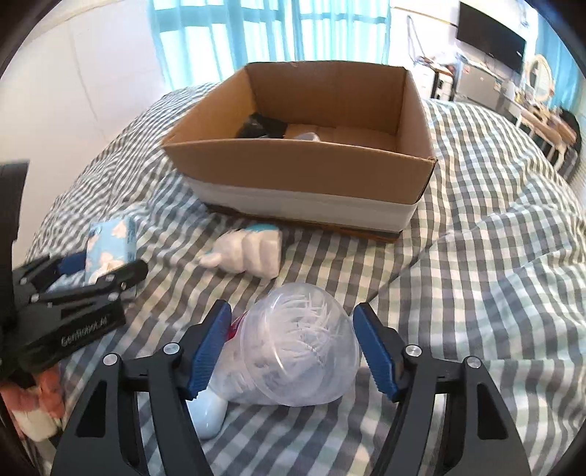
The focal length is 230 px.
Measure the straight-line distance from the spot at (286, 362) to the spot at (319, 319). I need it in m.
0.031 meters
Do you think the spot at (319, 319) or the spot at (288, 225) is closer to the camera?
The spot at (319, 319)
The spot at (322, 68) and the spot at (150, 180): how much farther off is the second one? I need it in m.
0.068 meters
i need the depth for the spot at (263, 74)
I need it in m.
0.250 meters
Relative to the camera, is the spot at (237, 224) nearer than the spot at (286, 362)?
No
